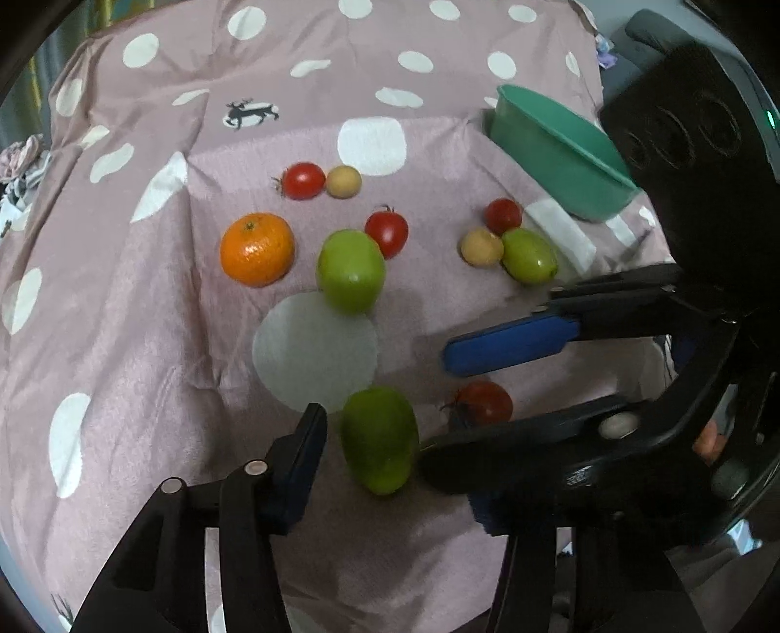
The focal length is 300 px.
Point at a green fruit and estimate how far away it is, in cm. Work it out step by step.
Position in the image: (351, 270)
Edge pixels: (317, 260), (384, 282)
Apparent span = √((384 - 317)² + (282 - 260)²) = 71 px
Actual span ≈ 3.7 cm
Depth = focal length · actual span / apparent span = 300 · 3.7 / 71 = 15.6 cm
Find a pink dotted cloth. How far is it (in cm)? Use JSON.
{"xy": [146, 317], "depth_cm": 11.7}
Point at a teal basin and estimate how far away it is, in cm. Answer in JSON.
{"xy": [551, 161], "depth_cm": 20.8}
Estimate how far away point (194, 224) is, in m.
0.16
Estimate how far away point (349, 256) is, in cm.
14.7
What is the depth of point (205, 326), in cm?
13.7
